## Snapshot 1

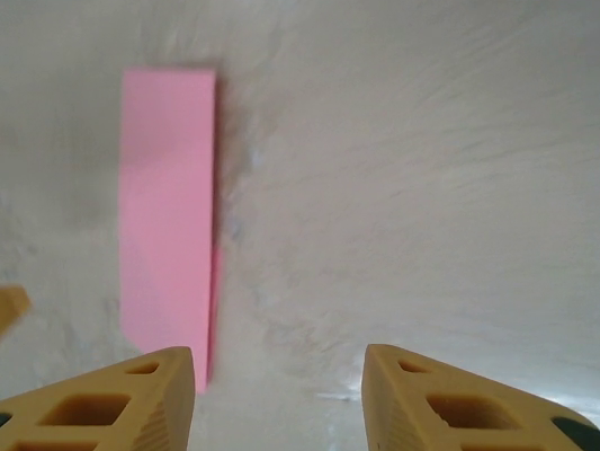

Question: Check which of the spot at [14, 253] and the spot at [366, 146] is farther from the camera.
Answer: The spot at [14, 253].

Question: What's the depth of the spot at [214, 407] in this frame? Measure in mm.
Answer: 289 millimetres.

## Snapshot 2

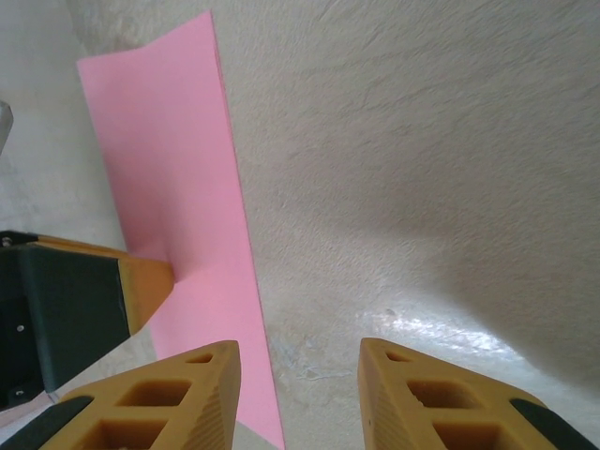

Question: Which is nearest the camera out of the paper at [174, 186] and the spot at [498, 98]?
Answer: The spot at [498, 98].

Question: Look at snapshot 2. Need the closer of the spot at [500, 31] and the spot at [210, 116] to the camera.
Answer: The spot at [500, 31].

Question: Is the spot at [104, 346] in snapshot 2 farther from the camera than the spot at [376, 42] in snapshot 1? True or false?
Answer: False.

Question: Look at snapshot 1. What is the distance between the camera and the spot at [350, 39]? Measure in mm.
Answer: 194 millimetres.

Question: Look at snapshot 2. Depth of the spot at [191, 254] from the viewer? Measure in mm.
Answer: 188 millimetres.

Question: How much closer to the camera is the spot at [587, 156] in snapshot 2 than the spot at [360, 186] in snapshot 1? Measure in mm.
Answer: 131 millimetres.

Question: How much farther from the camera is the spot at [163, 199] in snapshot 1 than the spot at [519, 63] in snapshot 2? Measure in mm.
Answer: 208 millimetres.

